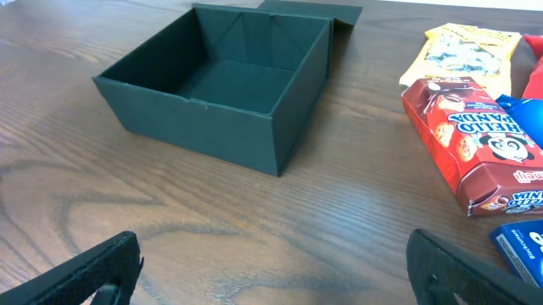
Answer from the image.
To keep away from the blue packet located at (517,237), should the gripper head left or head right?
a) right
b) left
b)
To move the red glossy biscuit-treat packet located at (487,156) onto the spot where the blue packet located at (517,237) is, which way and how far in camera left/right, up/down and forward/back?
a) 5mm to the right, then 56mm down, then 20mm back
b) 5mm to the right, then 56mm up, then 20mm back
a)
